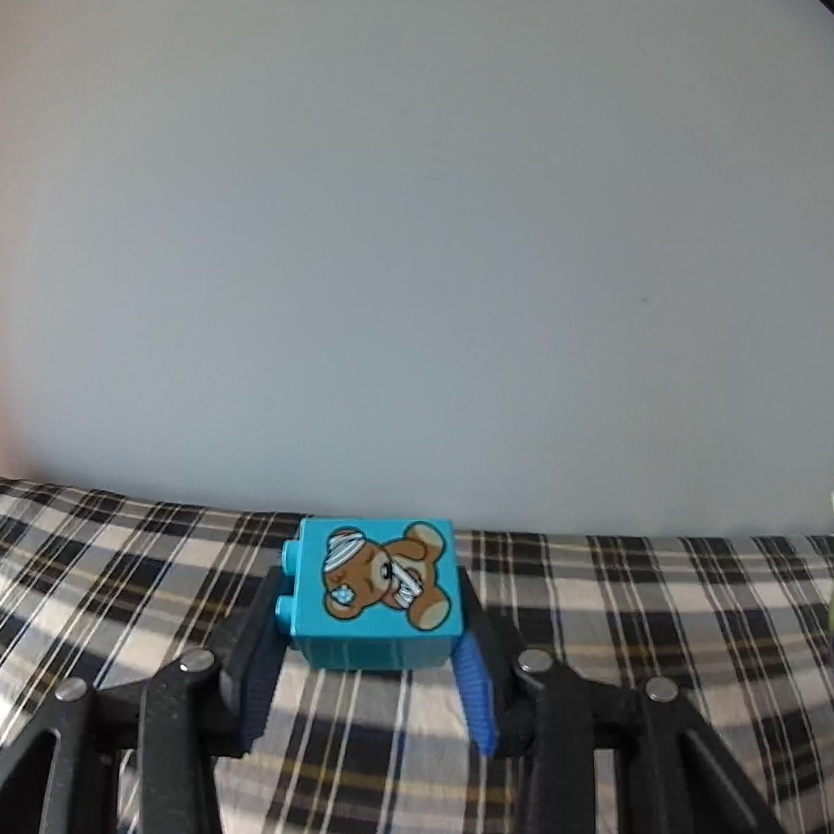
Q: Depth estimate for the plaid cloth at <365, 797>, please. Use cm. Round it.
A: 12 centimeters
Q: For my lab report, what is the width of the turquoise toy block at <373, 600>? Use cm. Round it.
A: 4 centimeters
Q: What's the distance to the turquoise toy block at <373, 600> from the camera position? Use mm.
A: 92 millimeters
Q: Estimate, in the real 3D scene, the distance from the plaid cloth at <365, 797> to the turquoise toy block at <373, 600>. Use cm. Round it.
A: 9 centimeters
